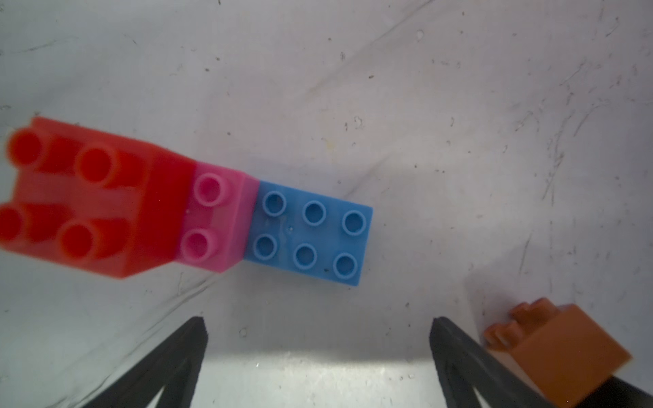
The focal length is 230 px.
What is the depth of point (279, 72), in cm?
11.6
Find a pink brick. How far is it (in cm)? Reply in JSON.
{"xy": [221, 203], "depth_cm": 6.9}
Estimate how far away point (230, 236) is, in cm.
7.3
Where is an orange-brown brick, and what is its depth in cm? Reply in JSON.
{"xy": [568, 354], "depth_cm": 8.1}
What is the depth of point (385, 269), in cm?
11.3
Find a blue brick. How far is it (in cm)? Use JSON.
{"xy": [291, 233], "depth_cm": 9.2}
